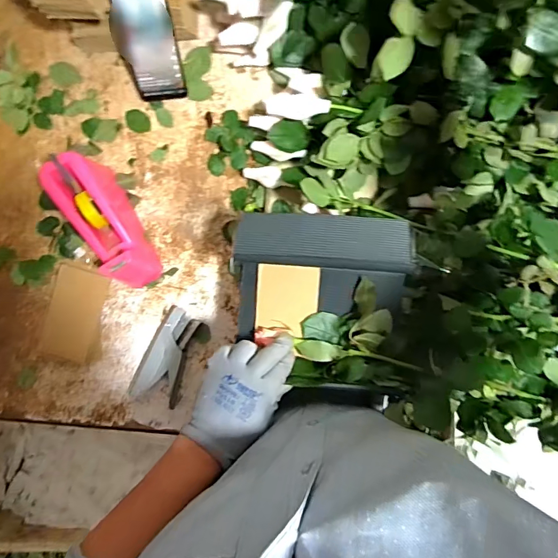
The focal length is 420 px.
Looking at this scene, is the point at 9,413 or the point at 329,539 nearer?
the point at 329,539

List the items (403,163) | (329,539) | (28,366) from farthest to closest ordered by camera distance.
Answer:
(28,366)
(403,163)
(329,539)

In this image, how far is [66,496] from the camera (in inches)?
44.58

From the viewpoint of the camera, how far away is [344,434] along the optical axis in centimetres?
40.5

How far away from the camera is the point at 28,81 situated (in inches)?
27.15

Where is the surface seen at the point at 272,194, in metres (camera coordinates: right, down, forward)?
(-0.010, -0.132, 0.666)

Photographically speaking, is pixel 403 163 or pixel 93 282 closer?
pixel 403 163

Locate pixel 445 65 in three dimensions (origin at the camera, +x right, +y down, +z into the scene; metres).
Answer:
(0.210, -0.269, 0.541)

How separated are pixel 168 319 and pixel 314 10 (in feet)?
1.617

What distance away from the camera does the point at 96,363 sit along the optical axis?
675 mm

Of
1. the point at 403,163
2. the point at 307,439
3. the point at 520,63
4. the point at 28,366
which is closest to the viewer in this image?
the point at 307,439

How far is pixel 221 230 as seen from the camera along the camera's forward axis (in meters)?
0.682

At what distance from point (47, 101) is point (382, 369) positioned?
26.61 inches

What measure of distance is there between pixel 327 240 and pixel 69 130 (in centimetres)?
47.7

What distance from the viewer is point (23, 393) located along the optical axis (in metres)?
0.667

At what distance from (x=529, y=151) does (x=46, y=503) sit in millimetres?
1374

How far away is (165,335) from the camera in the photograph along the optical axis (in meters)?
0.651

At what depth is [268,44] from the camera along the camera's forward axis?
0.637 metres

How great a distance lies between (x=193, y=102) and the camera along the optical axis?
0.697 meters

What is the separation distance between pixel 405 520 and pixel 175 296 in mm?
501

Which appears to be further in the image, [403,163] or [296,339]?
[403,163]

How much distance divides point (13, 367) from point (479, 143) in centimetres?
78.5

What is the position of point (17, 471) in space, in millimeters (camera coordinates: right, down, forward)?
(-738, 543, 1189)
